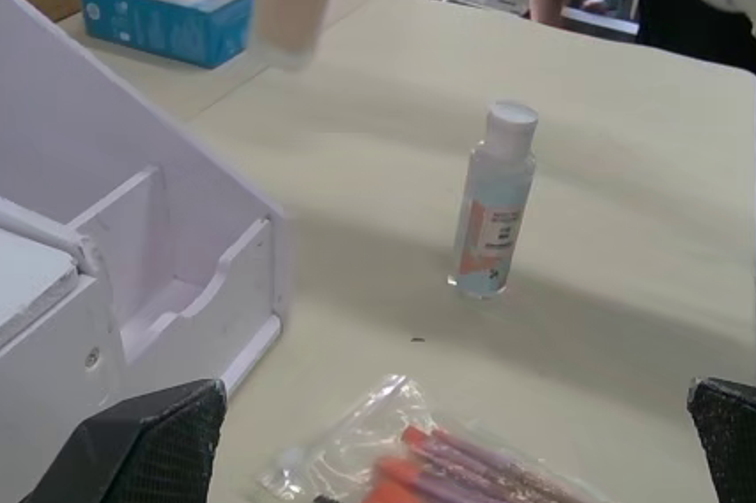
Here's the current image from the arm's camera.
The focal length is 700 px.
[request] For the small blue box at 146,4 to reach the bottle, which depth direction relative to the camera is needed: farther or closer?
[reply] closer
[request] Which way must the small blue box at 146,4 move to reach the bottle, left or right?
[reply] right
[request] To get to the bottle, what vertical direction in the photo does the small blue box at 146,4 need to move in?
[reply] down
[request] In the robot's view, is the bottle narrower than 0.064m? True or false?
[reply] True
